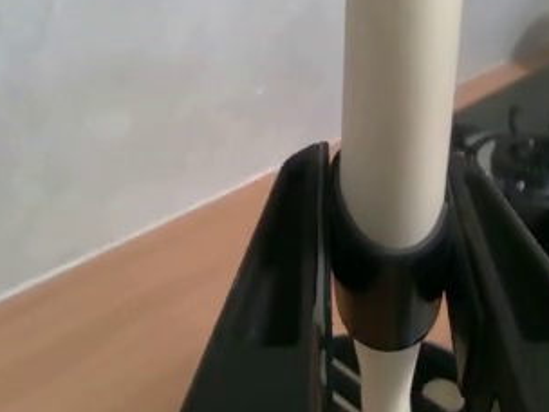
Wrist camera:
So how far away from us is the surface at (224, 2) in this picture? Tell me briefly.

27.6in.

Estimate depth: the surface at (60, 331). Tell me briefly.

Roughly 23.4in.

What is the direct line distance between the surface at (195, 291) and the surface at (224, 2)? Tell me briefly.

approx 13.3in

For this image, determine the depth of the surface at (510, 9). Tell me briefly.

41.0in, roughly.

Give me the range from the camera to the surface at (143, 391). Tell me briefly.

Depth: 20.7in.

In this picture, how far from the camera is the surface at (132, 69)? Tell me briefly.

Estimated at 26.0in.

